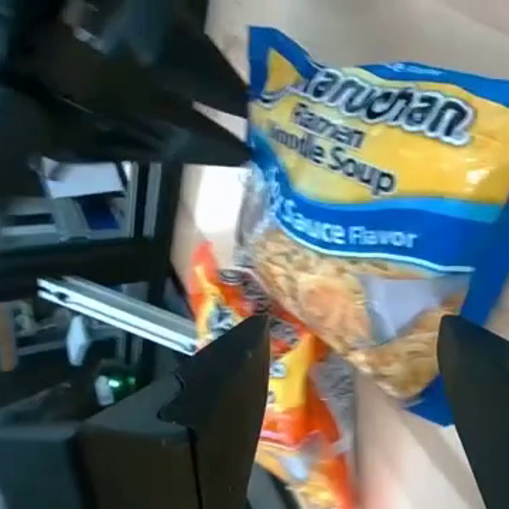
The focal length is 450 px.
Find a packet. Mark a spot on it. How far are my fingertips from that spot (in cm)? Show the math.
Where the fingertips would meet: at (358, 333), depth ≈ 10.9 cm
Packet: at (410, 150), depth ≈ 14.0 cm
Forward = object depth - fingertip depth = 14.0 - 10.9 = 3.1 cm
Right of the fingertips ≈ 1.9 cm
Down from the fingertips ≈ -5.1 cm
Distance = sqrt(forward^2 + right^2 + down^2) = sqrt(3.1^2 + 1.9^2 + (-5.1)^2) = 6.3 cm
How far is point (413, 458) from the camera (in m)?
0.20
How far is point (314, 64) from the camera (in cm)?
17.3
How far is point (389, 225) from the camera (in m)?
0.15
